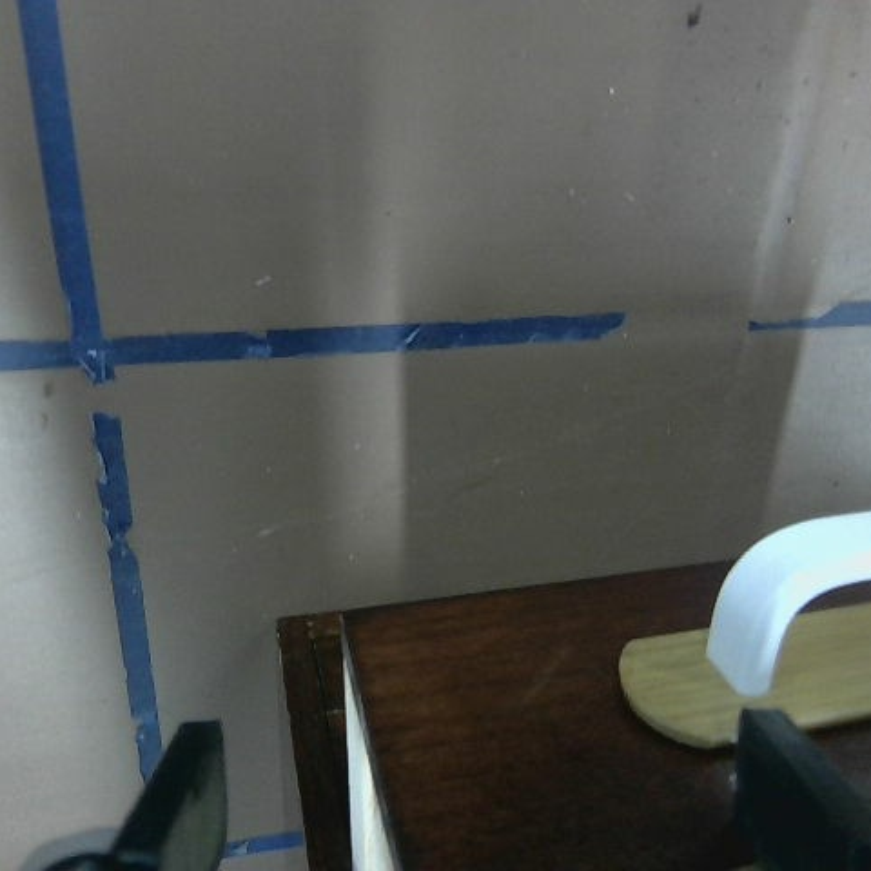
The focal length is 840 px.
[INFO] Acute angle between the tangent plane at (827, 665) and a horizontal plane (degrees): 84 deg
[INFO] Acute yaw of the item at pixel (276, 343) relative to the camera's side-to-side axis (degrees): 2 deg
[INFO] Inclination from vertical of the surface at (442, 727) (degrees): 0 deg
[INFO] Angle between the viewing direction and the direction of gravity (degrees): 29 deg
